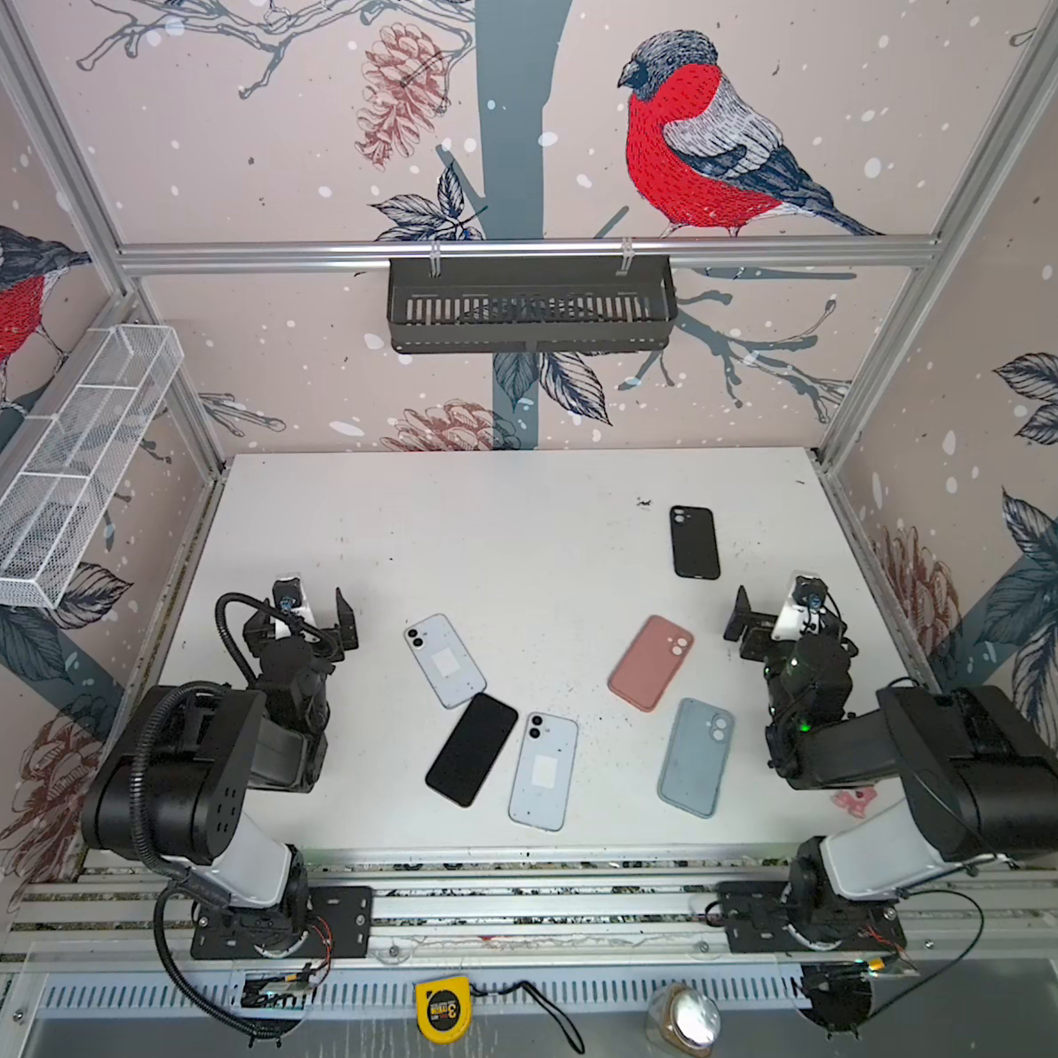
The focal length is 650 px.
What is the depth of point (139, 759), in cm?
44.5
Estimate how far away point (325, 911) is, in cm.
75.1
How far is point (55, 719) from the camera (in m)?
0.838
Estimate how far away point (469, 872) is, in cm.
80.6
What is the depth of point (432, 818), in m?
0.837
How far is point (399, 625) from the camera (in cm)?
100.0
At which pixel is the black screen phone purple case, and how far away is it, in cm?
(465, 761), 87.8 cm
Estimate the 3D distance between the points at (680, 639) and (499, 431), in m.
0.511
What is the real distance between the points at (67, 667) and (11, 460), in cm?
30.0
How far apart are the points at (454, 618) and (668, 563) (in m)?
0.371
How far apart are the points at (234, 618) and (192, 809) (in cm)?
42.5
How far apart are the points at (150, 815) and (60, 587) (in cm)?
34.7
